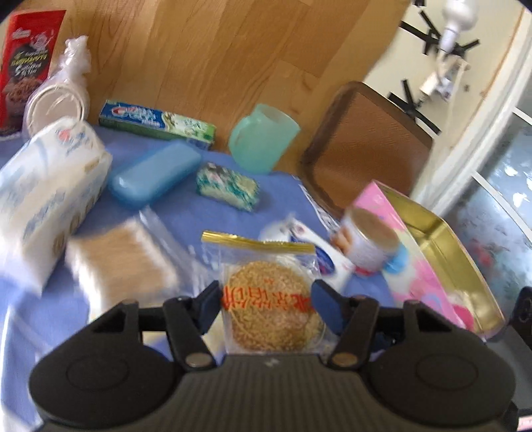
Input: Compared with the can seen at (x=369, y=242), which side is the toothpaste box seen at (x=156, y=122) on in the image, left or right?
A) left
B) right
Output: A
Input: With the can seen at (x=369, y=242) as the goal, is the required motion of the teal mug seen at (x=262, y=138) to the left or to the right in the image?
A) right
B) left
Output: A
Input: Down or up in the picture: which way must the teal mug seen at (x=262, y=138) go to end up at the cotton swab bag seen at (x=120, y=262)?
A) up
B) down
Output: B
Input: The blue case seen at (x=154, y=173) is where the teal mug seen at (x=262, y=138) needs to go. Does it have to move closer to the camera or farther from the camera?
A) farther
B) closer
Output: B
Input: Taking the teal mug seen at (x=262, y=138) as reference, does the cotton swab bag seen at (x=120, y=262) lie to the right or left of it in the picture?
A) left
B) right
Output: A
Input: If the toothpaste box seen at (x=156, y=122) were slid to the can seen at (x=369, y=242), which way would it move in the image, down or up?
A) down
B) up
Output: A
